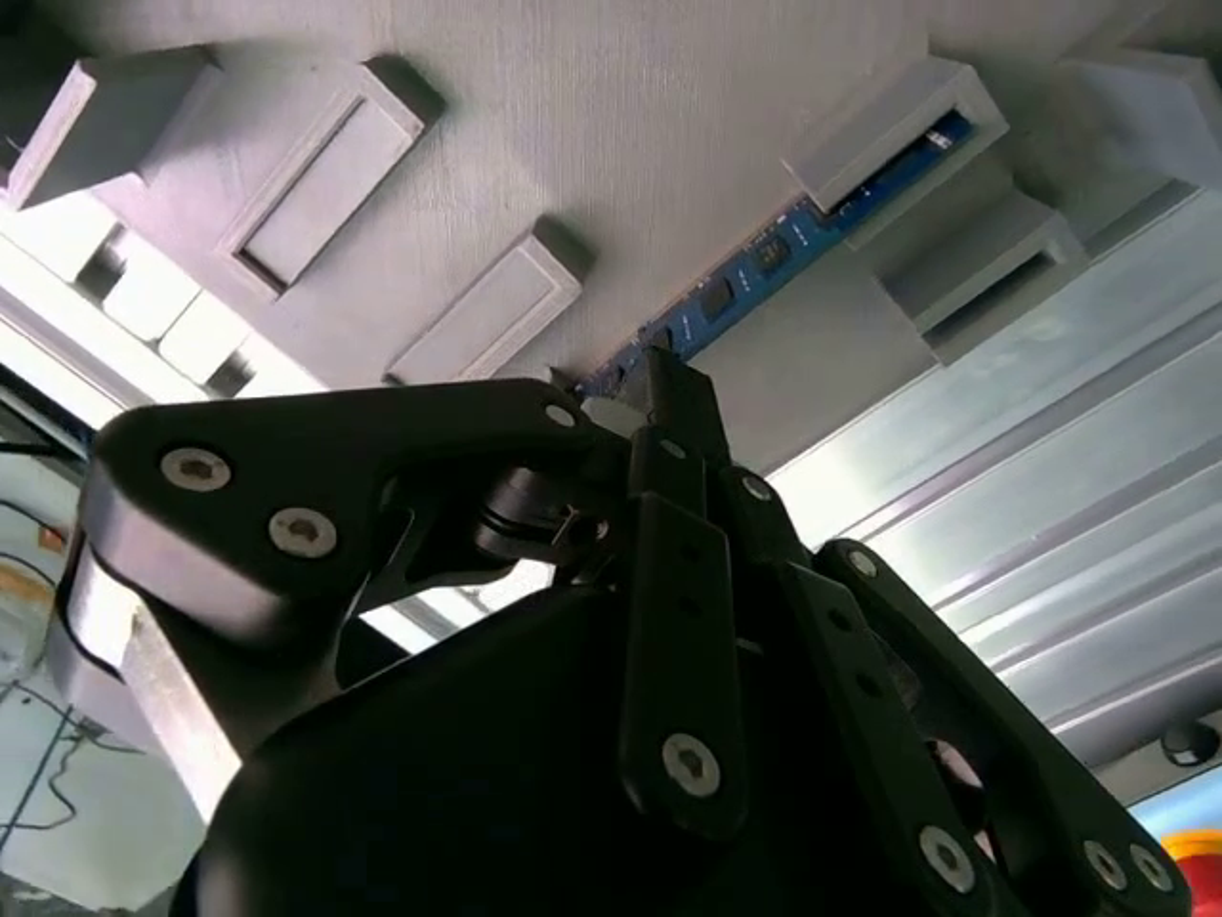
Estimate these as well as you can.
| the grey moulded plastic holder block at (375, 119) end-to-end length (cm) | 6.0 |
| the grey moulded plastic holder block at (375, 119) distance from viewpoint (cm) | 15.6 |
